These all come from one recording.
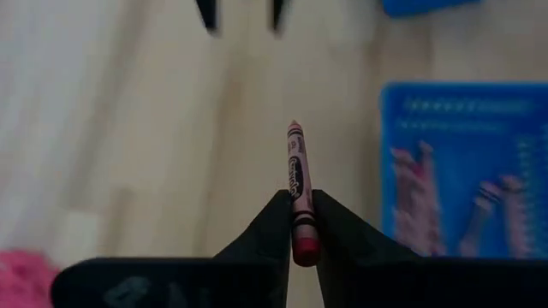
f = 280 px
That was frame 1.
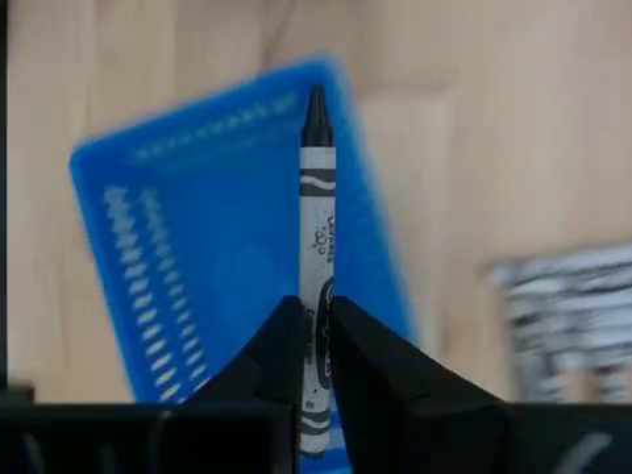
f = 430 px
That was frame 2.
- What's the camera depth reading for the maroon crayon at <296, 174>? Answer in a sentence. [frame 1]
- The camera is 0.11m from the maroon crayon at <296, 174>.
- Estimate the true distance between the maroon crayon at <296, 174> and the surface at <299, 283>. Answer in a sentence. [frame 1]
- They're about 0.13m apart.
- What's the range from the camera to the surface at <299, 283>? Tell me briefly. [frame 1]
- Around 0.20m.
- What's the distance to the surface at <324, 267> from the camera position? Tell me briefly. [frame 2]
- Looks like 0.10m.
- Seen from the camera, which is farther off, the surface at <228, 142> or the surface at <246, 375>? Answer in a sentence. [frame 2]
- The surface at <228, 142> sits farther back.
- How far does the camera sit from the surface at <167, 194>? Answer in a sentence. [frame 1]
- I'd say 0.24m.
